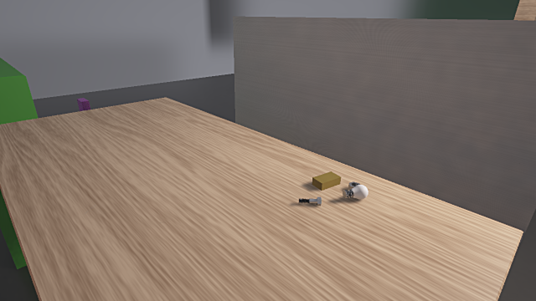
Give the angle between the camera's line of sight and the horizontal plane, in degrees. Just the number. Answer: 23
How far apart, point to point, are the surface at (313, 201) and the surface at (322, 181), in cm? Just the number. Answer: 6.0
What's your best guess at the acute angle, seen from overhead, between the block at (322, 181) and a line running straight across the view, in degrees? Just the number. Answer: 33
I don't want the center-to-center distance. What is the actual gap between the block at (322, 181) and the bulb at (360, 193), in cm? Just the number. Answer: 3.7
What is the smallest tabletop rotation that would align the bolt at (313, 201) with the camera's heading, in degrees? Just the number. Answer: 88
